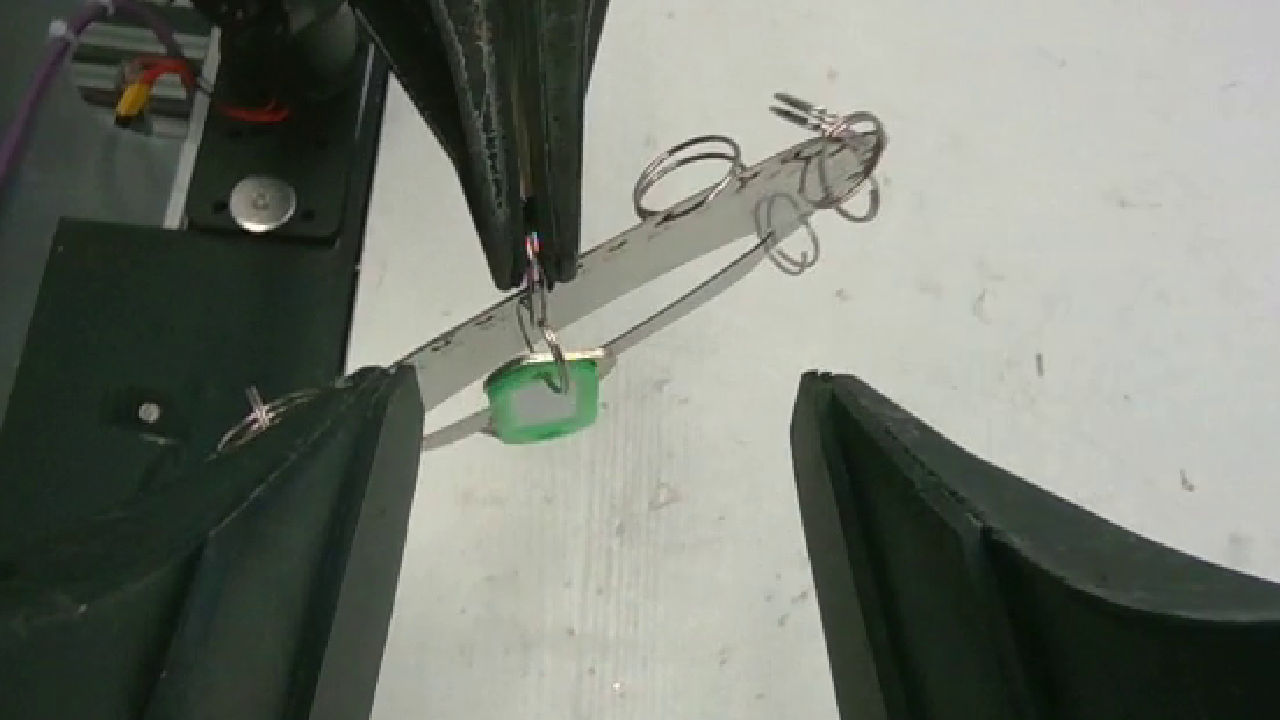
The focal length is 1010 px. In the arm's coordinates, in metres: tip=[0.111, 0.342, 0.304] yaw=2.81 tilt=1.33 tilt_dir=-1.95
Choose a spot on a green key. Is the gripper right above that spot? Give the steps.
Green key: at (540, 400)
Where the gripper would land: (488, 624)
Gap right in the picture ≈ -0.006 m, after correcting for the viewing angle (in raw pixels, the point is right of the landing spot)
Gap up in the picture ≈ 0.008 m
Picture right, in the arm's axes = (cos(yaw), sin(yaw)) = (cos(2.81), sin(2.81)) = (-0.946, 0.326)
Picture up, in the arm's axes = (-sin(yaw), cos(yaw)) = (-0.326, -0.946)
Move = gap right × picture right + gap up × picture up = -0.006 × (-0.946, 0.326) + 0.008 × (-0.326, -0.946) = (0.003, -0.010) m
New position = tip + move = (0.111, 0.342) + (0.003, -0.010) = (0.114, 0.332) m
Distance to move = √(0.003² + (-0.010)²) = 0.010 m
Lined up (within 0.02 m)? 0.010 < 0.02, so yes
